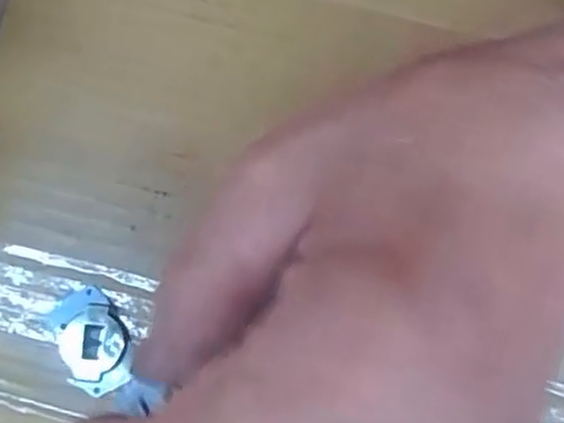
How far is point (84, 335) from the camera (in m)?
0.196
